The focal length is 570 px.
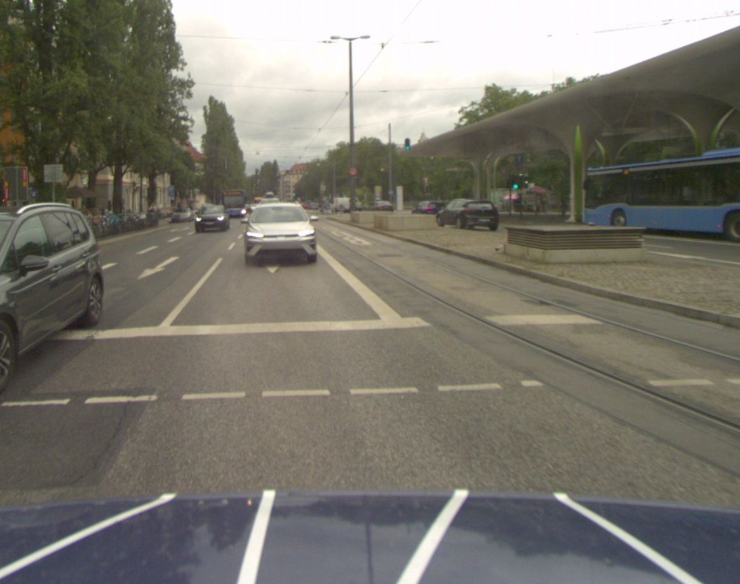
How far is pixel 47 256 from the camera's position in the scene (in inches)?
225

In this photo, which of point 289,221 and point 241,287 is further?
point 289,221

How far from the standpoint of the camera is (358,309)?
9049 millimetres

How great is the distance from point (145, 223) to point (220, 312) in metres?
27.8

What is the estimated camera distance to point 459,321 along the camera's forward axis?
8209mm

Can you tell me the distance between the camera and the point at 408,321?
8113 millimetres

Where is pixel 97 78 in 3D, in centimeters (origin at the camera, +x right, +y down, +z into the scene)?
(-1524, -1176, 2825)

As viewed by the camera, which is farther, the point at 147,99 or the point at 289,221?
the point at 147,99

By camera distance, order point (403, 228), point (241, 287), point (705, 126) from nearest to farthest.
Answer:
point (241, 287)
point (403, 228)
point (705, 126)

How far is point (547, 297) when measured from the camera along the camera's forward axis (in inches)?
399

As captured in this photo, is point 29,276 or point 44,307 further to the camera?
point 44,307

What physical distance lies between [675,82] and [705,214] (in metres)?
6.18

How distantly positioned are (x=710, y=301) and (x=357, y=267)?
7.31 m

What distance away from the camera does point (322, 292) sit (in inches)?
421

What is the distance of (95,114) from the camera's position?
2963cm

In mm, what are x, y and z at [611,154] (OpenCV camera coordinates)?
(16739, -10139, 43434)

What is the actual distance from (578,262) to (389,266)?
4199mm

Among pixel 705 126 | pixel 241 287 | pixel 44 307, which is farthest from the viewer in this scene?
pixel 705 126

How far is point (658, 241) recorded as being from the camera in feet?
73.1

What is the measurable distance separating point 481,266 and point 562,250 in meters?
2.05

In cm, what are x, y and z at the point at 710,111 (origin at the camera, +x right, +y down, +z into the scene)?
(1639, -916, 3052)

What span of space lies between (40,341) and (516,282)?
8891 millimetres

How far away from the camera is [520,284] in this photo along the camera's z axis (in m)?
11.6
